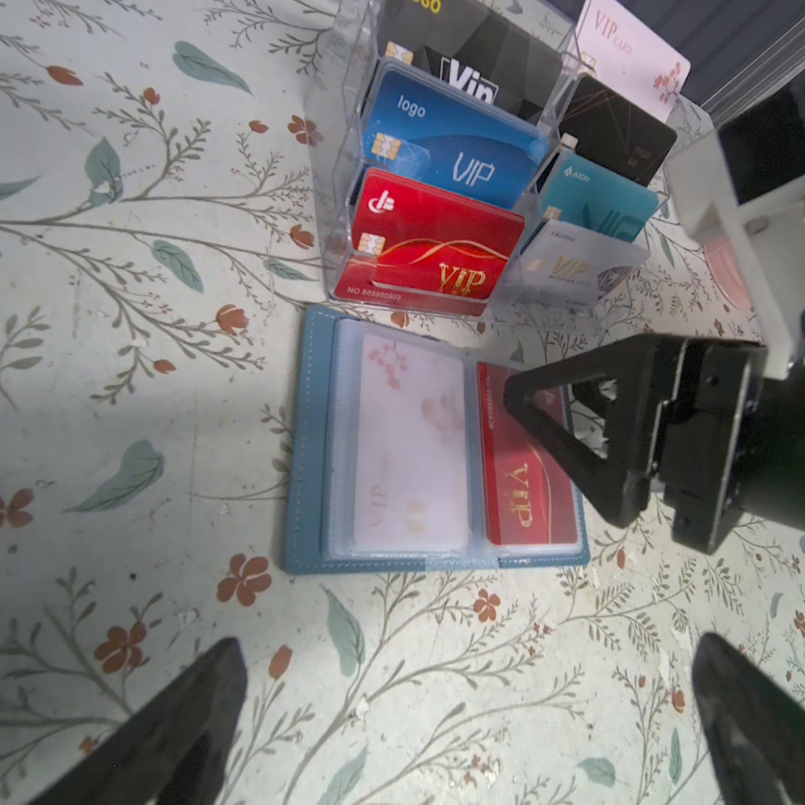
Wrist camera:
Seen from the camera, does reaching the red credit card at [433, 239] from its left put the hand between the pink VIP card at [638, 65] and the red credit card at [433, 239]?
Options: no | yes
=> no
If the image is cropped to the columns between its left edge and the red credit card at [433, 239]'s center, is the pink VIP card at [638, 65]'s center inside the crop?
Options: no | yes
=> no
